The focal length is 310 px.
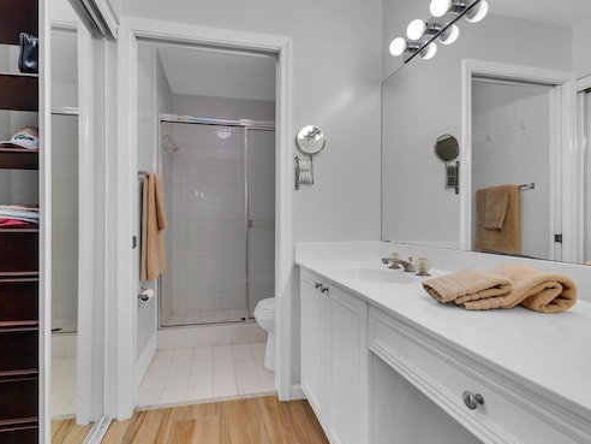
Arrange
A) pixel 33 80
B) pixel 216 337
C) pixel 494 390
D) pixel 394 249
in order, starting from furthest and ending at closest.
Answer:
pixel 216 337, pixel 394 249, pixel 33 80, pixel 494 390

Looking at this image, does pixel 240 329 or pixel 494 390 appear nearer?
pixel 494 390

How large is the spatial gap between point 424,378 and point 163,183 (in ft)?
8.50

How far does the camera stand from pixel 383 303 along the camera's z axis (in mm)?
902

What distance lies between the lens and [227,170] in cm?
314

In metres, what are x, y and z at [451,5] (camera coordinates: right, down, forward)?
(0.66, -0.93, 1.38)

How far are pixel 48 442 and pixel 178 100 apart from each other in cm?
296

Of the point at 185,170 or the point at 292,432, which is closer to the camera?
the point at 292,432

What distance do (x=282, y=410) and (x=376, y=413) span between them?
88cm

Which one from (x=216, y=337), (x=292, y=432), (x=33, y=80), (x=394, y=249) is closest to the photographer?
(x=33, y=80)

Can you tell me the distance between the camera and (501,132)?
4.23 ft

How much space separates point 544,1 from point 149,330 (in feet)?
8.77

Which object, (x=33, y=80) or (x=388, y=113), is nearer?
(x=33, y=80)

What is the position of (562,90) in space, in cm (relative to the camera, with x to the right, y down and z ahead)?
(86, -42, 107)

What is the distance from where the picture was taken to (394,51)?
169cm

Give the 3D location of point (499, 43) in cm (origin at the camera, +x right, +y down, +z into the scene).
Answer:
(79, -69, 127)

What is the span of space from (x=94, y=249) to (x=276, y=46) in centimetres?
146

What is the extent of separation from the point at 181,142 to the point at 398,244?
225 centimetres

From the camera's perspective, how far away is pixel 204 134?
3.04m

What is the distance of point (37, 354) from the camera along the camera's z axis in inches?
34.0

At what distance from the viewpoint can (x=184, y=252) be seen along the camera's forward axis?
3.04m

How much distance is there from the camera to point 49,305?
88 cm

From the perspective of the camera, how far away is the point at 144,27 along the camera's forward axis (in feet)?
5.11
